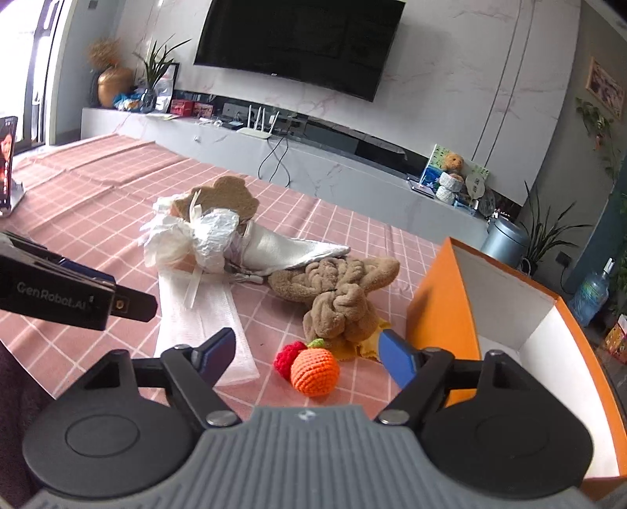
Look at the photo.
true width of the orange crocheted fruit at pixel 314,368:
3.8 centimeters
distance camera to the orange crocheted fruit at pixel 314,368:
21.5 centimeters
